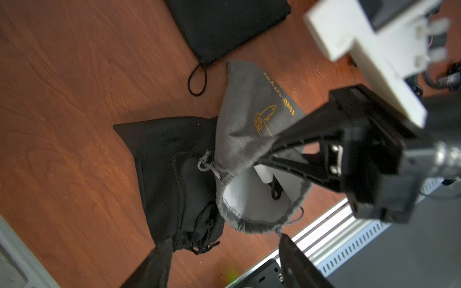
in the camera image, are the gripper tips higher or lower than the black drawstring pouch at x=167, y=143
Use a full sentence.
The gripper tips are lower in the camera image.
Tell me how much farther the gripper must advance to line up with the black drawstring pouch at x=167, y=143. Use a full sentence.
Looking down the gripper's axis, the fingertips are behind the black drawstring pouch at x=167, y=143 by 17.7 centimetres.
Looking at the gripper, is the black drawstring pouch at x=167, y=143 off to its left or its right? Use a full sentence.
With respect to the fingers, the black drawstring pouch at x=167, y=143 is located on the left.
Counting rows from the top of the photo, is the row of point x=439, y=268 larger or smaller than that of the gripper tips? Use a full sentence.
The row number is larger for point x=439, y=268.
